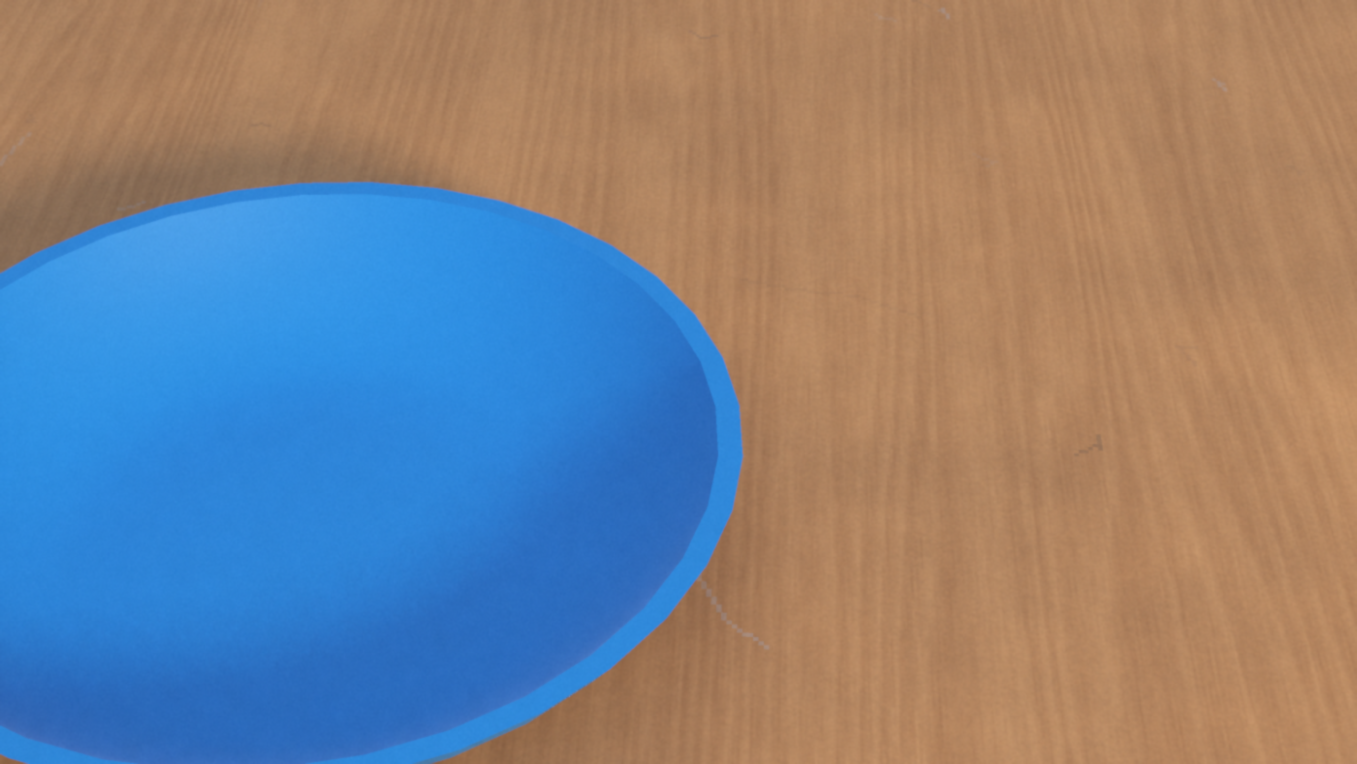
The spot at column 665, row 540 and the spot at column 613, row 206 differ in depth, and the closer of them is the spot at column 665, row 540.
The segment joining the bowl located at column 339, row 476 and the spot at column 908, row 503 has a length of 3 inches.
Seen from the camera, the bowl located at column 339, row 476 lies at a depth of 11 inches.
